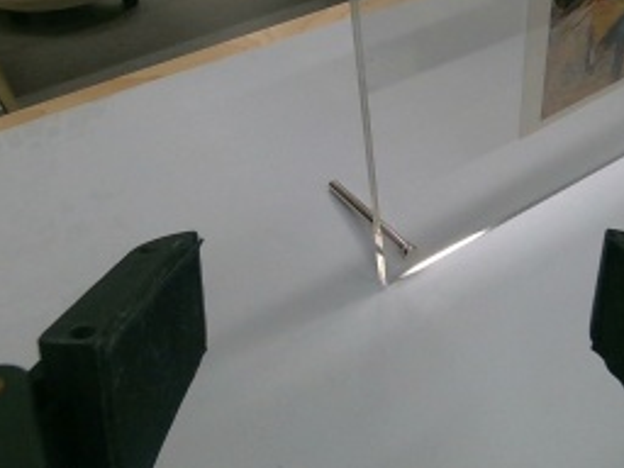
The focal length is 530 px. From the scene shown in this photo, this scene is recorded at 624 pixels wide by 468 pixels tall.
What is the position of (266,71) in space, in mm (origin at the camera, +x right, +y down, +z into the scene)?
(-31, -111, 365)

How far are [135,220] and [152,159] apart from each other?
47 millimetres

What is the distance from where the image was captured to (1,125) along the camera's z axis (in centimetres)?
37.2

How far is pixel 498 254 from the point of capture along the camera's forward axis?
0.830 feet

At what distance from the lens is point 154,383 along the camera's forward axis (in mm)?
77

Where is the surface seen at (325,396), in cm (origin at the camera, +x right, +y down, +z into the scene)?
(0.6, 6.5, 21.3)

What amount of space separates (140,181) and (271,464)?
175 millimetres

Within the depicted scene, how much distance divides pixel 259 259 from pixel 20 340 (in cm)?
11.1

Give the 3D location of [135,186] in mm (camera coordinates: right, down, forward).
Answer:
(-98, -26, 299)

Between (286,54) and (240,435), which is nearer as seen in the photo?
(240,435)

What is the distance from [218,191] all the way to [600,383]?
0.206m

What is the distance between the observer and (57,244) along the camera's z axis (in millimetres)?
274

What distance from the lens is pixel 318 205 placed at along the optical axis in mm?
281

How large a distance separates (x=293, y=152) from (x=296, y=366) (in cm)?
13.5

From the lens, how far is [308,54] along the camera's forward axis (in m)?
0.375

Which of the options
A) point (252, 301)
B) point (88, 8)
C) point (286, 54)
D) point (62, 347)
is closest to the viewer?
point (62, 347)

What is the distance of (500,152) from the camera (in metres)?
0.266

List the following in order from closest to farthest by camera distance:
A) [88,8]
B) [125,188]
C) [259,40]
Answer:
[125,188]
[259,40]
[88,8]

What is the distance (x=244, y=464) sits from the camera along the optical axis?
0.198 meters

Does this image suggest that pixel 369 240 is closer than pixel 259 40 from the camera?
Yes

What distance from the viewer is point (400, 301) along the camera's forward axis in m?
0.240

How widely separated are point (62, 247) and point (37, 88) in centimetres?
134.9
